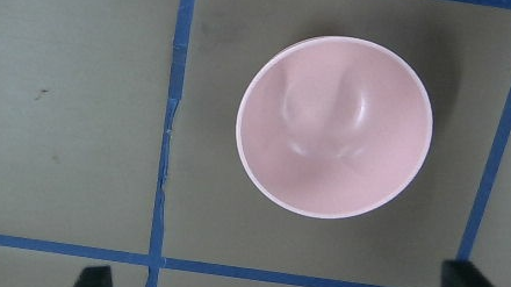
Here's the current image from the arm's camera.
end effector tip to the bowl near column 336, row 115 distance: 23 centimetres
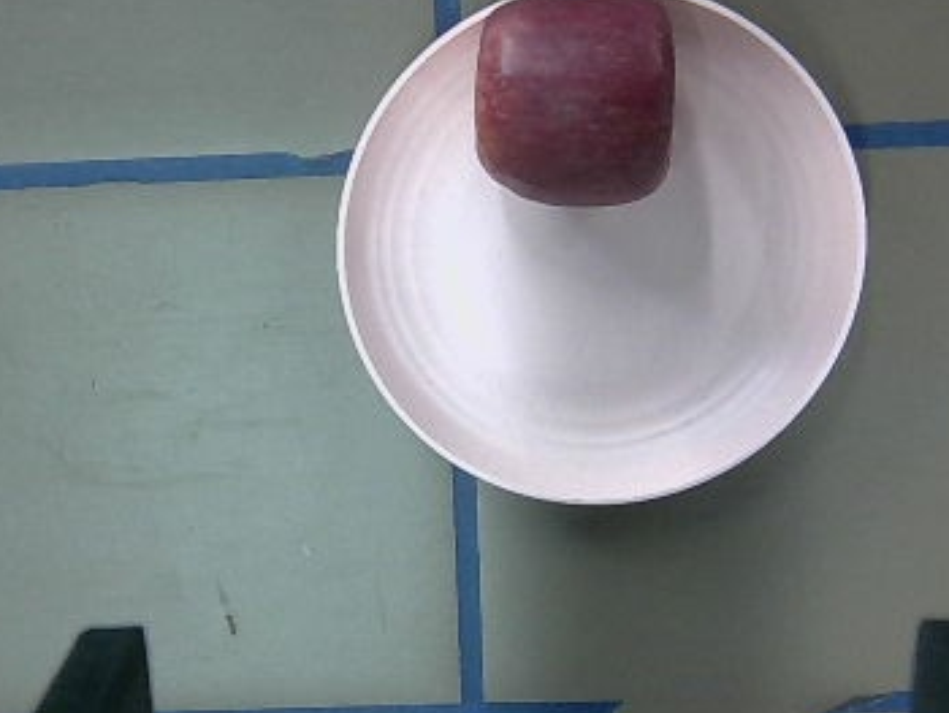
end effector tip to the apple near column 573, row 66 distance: 28 centimetres
